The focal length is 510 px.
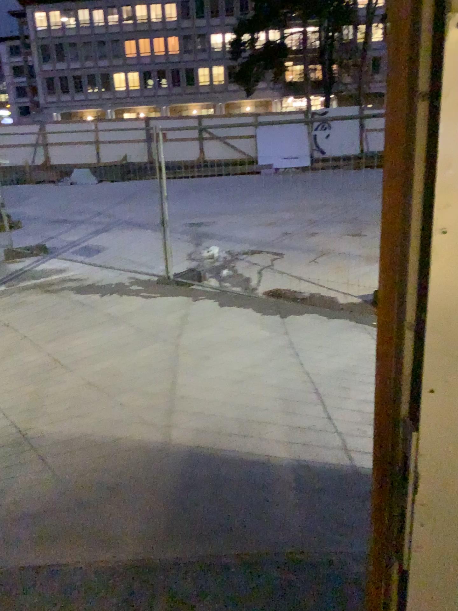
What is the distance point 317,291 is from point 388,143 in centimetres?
431

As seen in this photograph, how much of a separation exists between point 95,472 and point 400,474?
80.5 inches

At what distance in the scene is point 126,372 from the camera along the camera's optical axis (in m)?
3.68

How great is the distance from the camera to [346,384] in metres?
3.22

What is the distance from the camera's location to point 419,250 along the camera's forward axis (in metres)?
0.59

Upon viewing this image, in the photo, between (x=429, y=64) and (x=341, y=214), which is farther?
(x=341, y=214)

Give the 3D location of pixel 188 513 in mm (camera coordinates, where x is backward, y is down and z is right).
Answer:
(-2121, 898, -166)

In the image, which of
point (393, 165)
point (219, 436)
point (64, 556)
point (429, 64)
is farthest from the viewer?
point (219, 436)

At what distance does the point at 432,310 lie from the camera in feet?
1.98

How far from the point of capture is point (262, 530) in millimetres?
2002

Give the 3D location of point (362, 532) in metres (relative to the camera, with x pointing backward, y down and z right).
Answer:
(-1.95, 0.90, 0.52)

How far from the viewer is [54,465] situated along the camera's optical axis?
2.54m

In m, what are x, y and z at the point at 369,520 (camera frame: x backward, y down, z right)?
(-0.81, 0.36, 0.23)

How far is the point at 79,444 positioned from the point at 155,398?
62cm

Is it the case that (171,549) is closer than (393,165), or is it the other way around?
(393,165)

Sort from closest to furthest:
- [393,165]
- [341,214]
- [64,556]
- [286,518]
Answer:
[393,165] → [64,556] → [286,518] → [341,214]

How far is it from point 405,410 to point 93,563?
1641mm

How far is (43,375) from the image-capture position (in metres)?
3.72

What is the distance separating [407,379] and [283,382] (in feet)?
8.98

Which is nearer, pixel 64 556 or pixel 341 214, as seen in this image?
pixel 64 556

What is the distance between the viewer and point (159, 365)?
12.3ft

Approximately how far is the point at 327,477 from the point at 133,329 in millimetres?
2694

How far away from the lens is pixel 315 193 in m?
4.76
